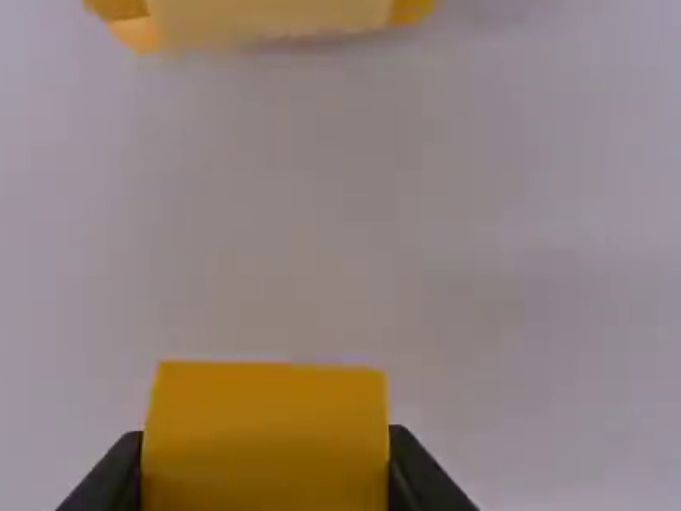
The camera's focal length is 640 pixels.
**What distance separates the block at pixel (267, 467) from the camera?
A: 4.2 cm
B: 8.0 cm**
B

